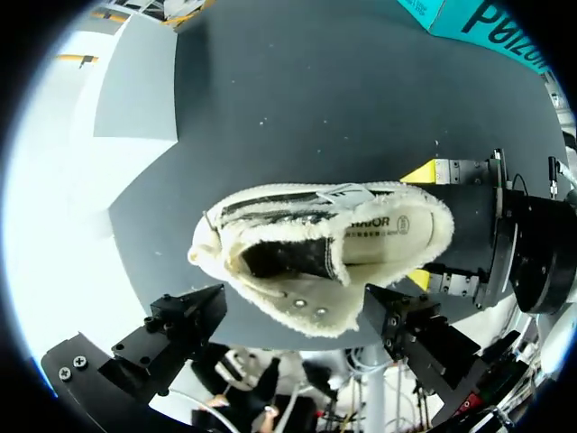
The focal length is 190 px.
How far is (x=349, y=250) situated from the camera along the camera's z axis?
0.568 ft

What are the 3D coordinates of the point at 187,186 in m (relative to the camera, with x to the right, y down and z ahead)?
(-0.152, -0.050, 0.238)

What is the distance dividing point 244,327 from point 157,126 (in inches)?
13.02

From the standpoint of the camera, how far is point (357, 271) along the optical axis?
0.162 m

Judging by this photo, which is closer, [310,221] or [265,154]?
[310,221]

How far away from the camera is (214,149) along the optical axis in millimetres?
215

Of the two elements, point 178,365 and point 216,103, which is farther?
point 216,103

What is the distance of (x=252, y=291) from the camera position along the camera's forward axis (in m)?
0.137

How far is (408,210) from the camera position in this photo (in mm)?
150

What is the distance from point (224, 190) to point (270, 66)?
0.550 feet

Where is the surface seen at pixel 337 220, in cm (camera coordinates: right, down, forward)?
(2.4, -0.1, 10.3)

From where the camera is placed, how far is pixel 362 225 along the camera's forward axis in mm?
168

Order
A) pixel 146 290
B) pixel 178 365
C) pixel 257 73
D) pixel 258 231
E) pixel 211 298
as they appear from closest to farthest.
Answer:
1. pixel 178 365
2. pixel 211 298
3. pixel 258 231
4. pixel 257 73
5. pixel 146 290

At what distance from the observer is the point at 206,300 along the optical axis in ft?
0.272

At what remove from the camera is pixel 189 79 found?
201 millimetres

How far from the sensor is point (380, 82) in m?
0.149

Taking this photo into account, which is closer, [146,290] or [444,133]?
[444,133]

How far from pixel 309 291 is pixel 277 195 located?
87mm

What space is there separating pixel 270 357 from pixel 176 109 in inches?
65.92

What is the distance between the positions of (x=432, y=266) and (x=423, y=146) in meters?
0.121

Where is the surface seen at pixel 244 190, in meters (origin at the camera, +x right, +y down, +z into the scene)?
(-0.055, -0.034, 0.207)

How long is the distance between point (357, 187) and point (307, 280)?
8.7cm

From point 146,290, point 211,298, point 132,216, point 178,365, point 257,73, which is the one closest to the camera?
point 178,365
